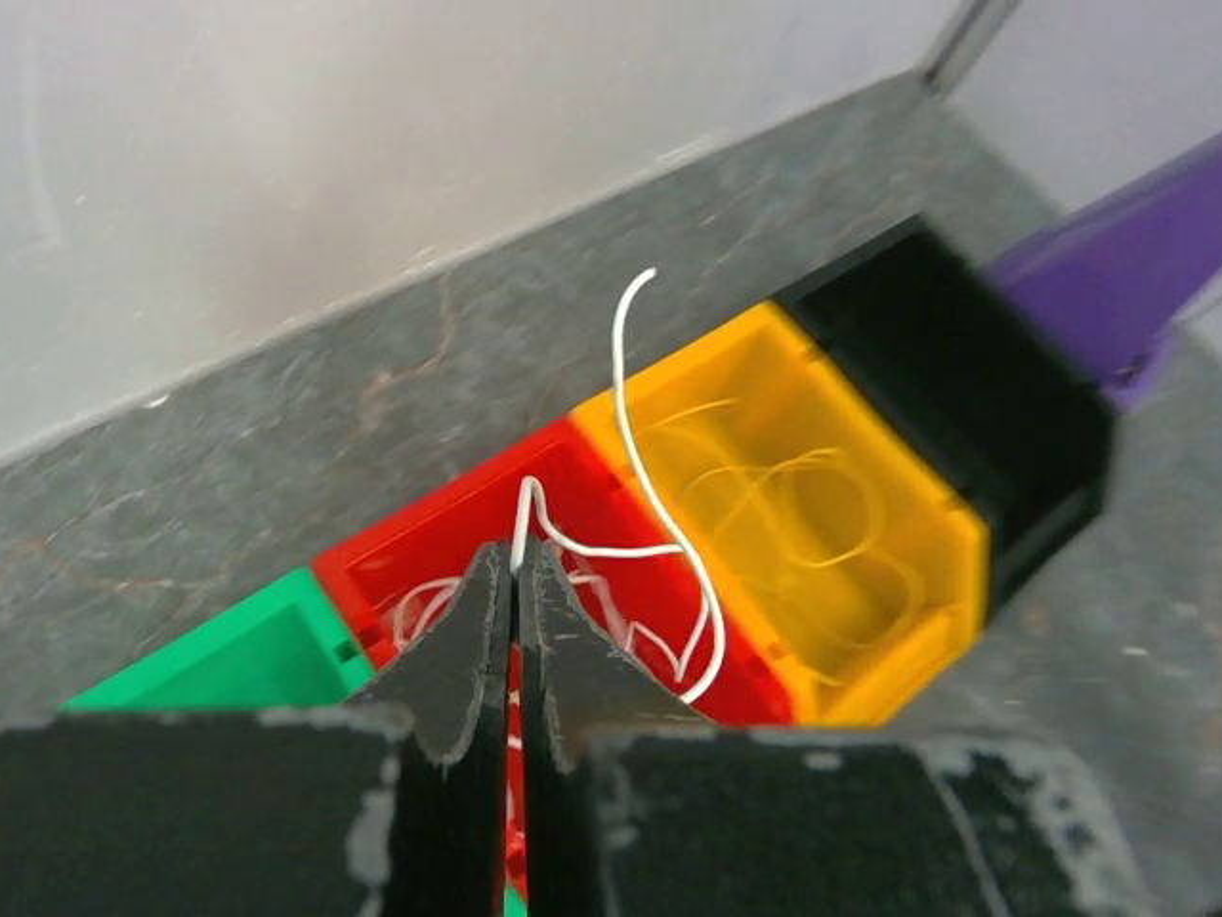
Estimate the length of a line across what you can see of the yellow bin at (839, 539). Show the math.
Physical span: about 18.2 cm
Opposite edges: (695, 342), (929, 677)
Span in the image = sqrt((929 - 695)^2 + (677 - 342)^2) = 409 px
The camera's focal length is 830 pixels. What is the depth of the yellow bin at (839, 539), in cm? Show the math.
Distance = focal length * physical span / span in the image = 830 * 18.2 / 409 = 36.9 cm
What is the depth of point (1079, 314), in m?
0.41
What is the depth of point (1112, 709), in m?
0.41
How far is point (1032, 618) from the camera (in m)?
0.43
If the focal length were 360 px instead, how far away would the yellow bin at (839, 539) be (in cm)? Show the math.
Distance = focal length * physical span / span in the image = 360 * 18.2 / 409 = 16.0 cm
